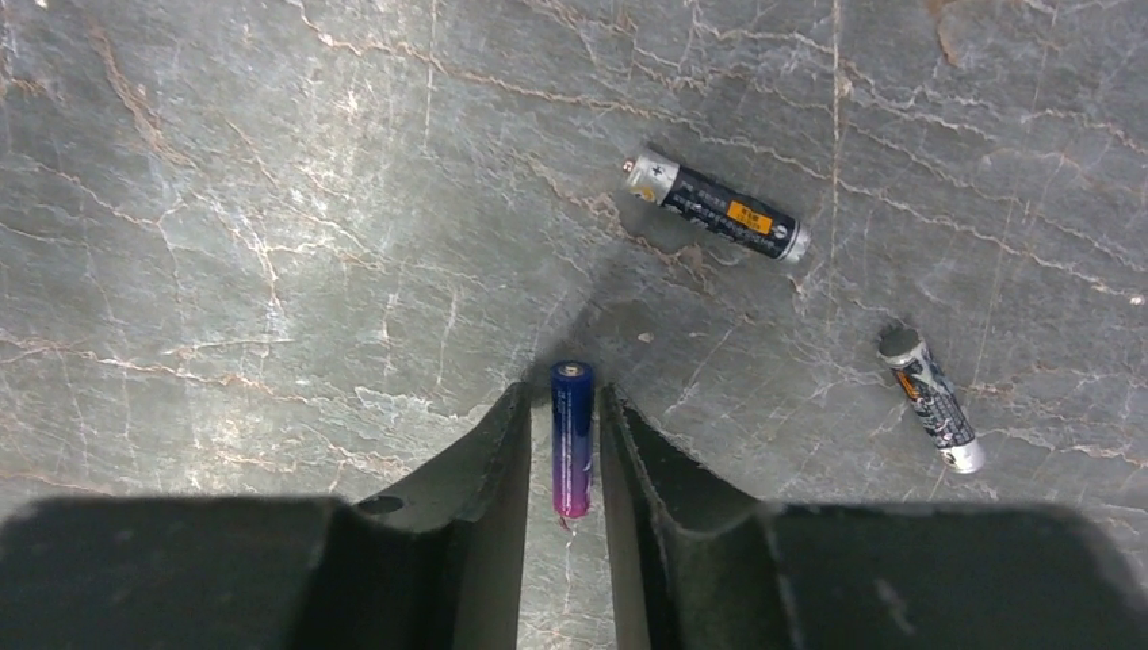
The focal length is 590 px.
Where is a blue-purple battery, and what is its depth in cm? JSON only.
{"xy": [571, 373], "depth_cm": 14.4}
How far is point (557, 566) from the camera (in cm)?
17.8
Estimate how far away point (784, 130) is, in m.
0.12
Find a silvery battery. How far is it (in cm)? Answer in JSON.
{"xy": [930, 392], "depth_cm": 13.7}
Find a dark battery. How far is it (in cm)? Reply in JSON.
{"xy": [664, 183], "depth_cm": 12.0}
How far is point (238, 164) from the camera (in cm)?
13.1
